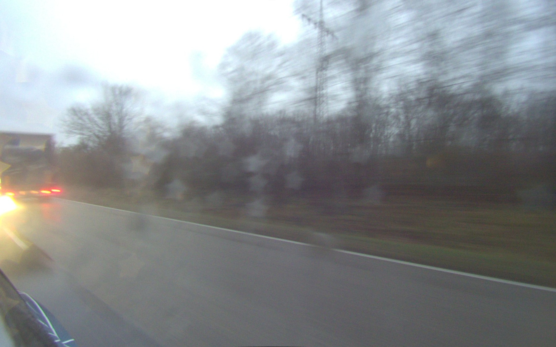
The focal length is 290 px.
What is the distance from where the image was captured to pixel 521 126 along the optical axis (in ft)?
24.6

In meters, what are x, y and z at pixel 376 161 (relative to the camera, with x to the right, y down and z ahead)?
(3.41, -0.37, 9.57)

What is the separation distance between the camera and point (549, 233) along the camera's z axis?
598cm

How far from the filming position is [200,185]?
633 inches

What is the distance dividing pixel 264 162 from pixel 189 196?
4622 mm

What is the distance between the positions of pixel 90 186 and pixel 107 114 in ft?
23.8

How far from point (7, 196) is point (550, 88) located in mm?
21602

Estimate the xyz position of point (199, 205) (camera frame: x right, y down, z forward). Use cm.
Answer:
(-368, 162, 1442)

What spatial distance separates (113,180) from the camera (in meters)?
23.8

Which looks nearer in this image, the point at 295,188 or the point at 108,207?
the point at 295,188

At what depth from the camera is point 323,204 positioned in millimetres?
10000

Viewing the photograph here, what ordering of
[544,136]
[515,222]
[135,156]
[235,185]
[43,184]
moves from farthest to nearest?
[135,156]
[43,184]
[235,185]
[544,136]
[515,222]

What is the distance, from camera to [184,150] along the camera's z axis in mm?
19394

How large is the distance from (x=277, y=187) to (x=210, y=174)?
194 inches

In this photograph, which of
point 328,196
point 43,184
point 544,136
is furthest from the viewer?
point 43,184

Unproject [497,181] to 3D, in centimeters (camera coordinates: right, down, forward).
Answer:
(589, 22, 760)

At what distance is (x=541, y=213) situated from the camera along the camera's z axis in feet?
21.1

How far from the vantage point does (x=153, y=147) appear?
2130cm

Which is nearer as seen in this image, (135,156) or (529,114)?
(529,114)

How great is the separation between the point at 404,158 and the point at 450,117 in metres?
1.73

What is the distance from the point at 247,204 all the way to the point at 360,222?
5306mm

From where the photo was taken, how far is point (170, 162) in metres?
18.5

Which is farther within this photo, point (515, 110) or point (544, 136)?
point (515, 110)
